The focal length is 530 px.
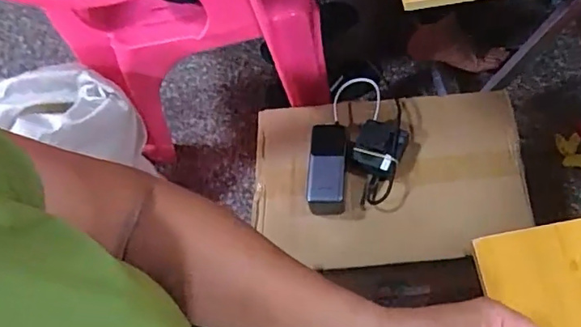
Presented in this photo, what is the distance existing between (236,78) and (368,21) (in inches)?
13.96

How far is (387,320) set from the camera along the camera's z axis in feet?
1.047

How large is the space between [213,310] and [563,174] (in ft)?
2.759

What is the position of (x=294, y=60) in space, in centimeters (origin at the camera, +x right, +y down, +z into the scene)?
(1.2, -17.6, 90.5)

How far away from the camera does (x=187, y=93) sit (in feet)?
3.870

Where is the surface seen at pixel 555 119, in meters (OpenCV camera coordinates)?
(0.537, -0.089, 0.988)

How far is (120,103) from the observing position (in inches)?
33.12

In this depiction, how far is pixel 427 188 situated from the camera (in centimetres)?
79.3

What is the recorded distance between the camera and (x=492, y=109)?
33.06 inches

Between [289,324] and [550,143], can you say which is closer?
[289,324]

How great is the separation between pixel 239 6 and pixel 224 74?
1.576ft

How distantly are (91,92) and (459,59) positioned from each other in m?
0.639

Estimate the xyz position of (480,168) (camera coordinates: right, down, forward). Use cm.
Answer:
(30.4, 0.9, 79.9)

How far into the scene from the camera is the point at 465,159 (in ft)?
2.647

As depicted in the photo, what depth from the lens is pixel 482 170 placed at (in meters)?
0.797

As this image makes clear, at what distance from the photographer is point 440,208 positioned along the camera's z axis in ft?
2.548

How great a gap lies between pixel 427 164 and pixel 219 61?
582 mm

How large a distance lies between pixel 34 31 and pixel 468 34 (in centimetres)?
102.9

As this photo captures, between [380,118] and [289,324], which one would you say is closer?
[289,324]

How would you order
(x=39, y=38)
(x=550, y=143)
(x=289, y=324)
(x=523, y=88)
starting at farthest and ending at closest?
(x=39, y=38) > (x=523, y=88) > (x=550, y=143) > (x=289, y=324)

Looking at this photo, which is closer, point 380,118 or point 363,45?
point 380,118

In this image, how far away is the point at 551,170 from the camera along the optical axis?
0.973 m

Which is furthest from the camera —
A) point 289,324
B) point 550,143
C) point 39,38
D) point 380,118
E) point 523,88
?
point 39,38
